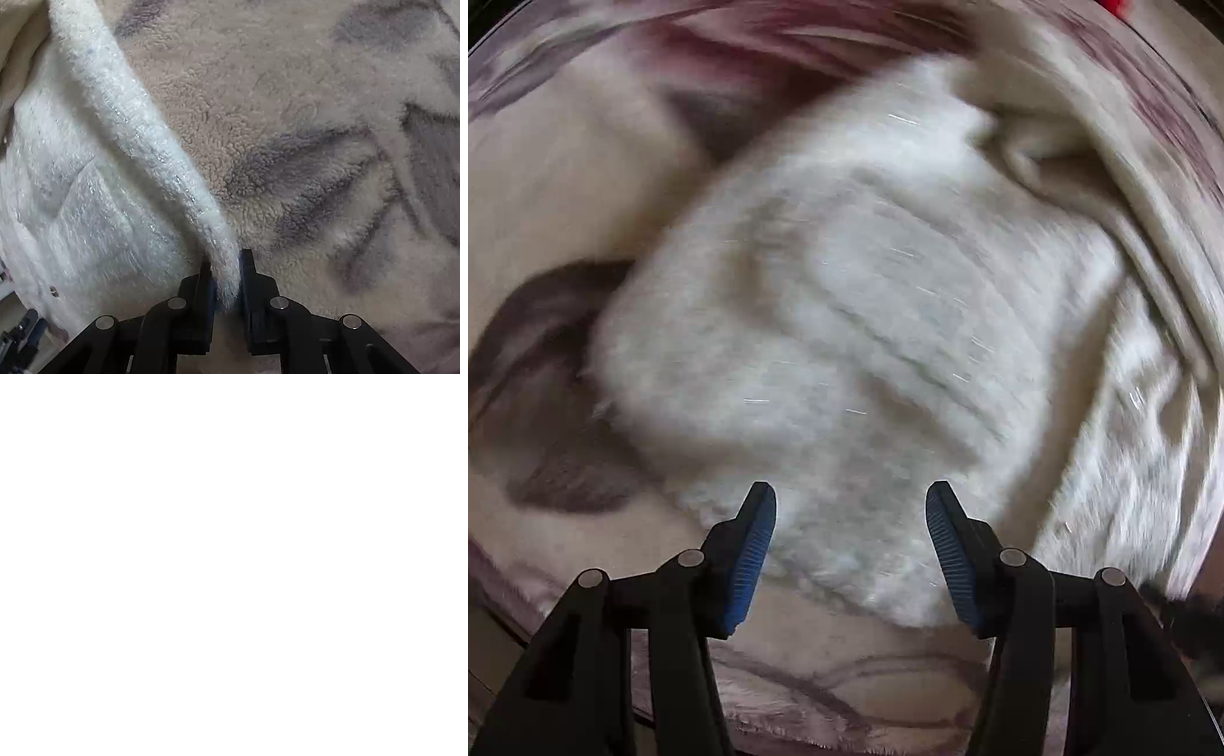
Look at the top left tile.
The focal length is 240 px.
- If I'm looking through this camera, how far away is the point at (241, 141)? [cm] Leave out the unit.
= 10.8
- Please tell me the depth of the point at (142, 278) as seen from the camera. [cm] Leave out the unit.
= 11.1
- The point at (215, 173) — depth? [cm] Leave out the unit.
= 11.3
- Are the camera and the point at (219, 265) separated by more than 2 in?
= yes
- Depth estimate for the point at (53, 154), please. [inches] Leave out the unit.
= 4.1
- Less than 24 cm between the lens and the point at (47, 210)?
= yes
